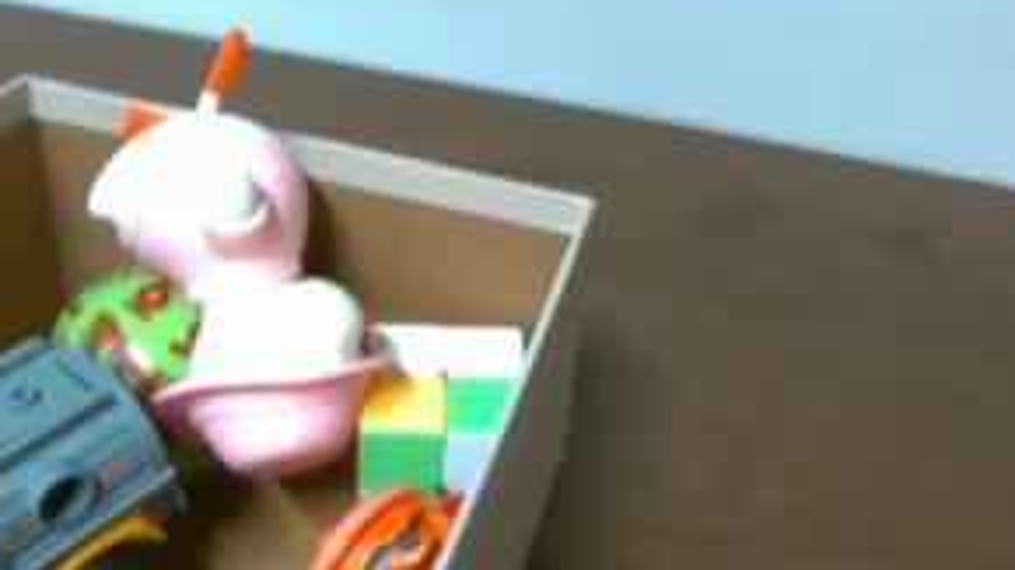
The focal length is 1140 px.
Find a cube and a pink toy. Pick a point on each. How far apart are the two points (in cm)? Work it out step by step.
Cube: pixel (400, 417), depth ≈ 31.7 cm
Pink toy: pixel (201, 194), depth ≈ 29.4 cm
Difference across the image ≈ 7.6 cm
Depth difference = 31.7 - 29.4 = 2.3 cm
Distance = √(difference across the image² + depth difference²) = √(7.6² + 2.3²) = 7.9 cm
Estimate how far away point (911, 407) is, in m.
0.444
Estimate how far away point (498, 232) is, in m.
0.341
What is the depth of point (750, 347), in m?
0.459
